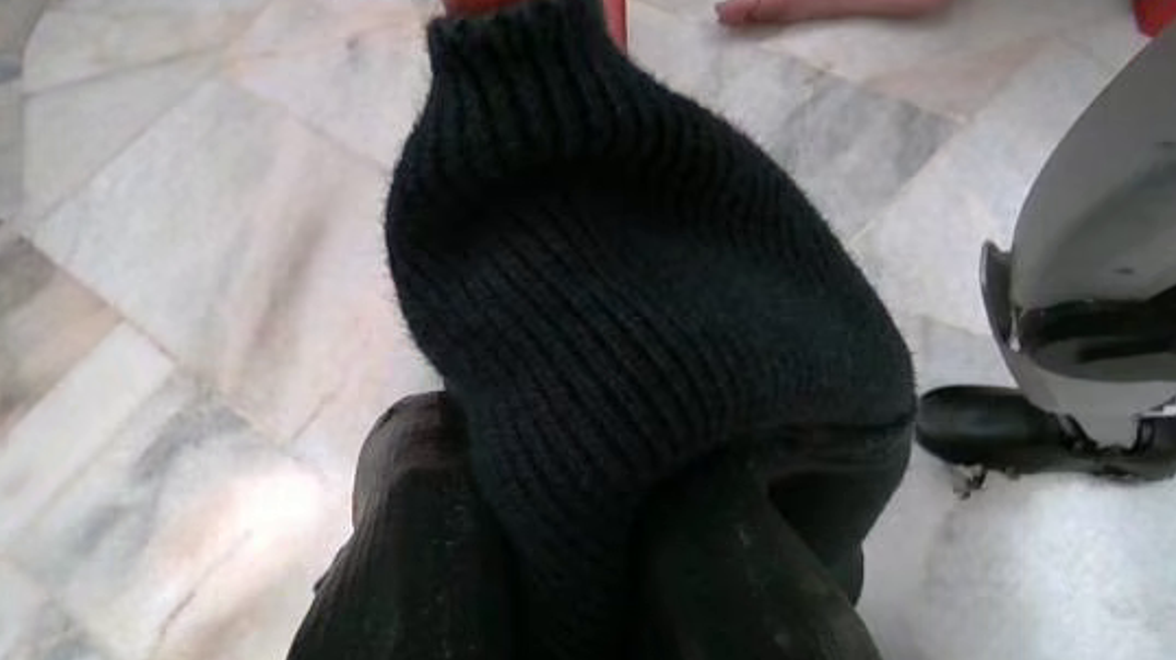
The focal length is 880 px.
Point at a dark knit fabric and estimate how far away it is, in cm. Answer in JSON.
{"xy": [632, 302], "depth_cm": 6.6}
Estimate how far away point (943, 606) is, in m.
0.671
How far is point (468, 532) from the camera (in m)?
0.063
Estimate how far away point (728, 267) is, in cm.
7.3
